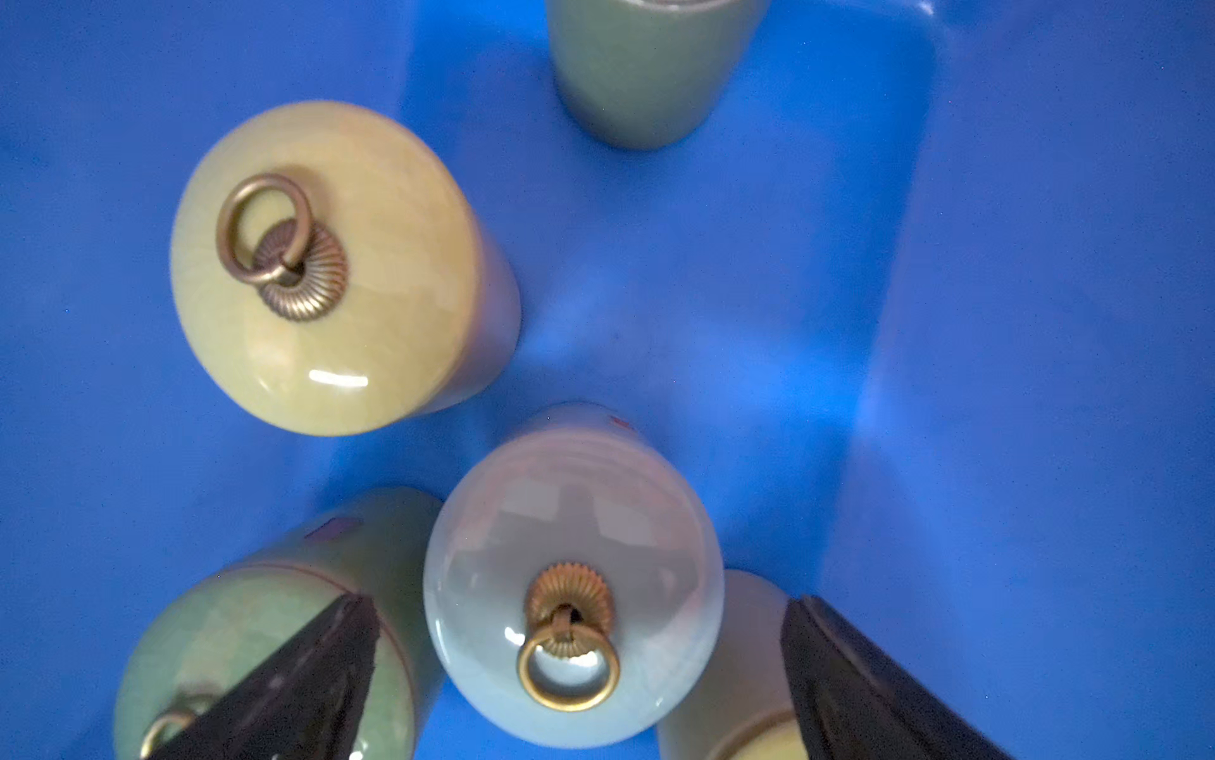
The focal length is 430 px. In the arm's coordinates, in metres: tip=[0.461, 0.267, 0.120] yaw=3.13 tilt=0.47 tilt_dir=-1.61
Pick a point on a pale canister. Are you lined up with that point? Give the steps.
Pale canister: at (566, 513)
Where the gripper would land: (589, 601)
Offset right in the image ≈ -0.006 m
Offset up in the image ≈ 0.020 m
Image right, in the arm's axes = (cos(yaw), sin(yaw)) = (cos(3.13), sin(3.13)) = (-1.000, 0.012)
Image up, in the arm's axes = (-sin(yaw), cos(yaw)) = (-0.012, -1.000)
Move = offset right · image right + offset up · image up = -0.006 · (-1.000, 0.012) + 0.020 · (-0.012, -1.000) = (0.006, -0.020) m
New position = tip + move = (0.461, 0.267) + (0.006, -0.020) = (0.467, 0.247) m
Length of the move = √(0.006² + (-0.020)²) = 0.021 m
Lined up (within 0.02 m)? 0.021 ≥ 0.02, so no
